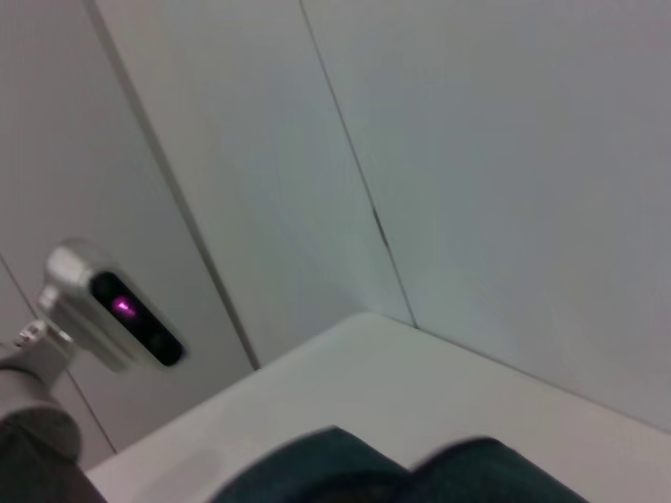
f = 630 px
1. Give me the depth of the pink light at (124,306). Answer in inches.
15.0
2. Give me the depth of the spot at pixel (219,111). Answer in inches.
32.6
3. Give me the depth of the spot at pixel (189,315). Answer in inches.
53.5
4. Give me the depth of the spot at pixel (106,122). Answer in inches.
47.5
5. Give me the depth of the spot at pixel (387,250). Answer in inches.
25.5
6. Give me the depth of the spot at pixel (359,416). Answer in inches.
23.9
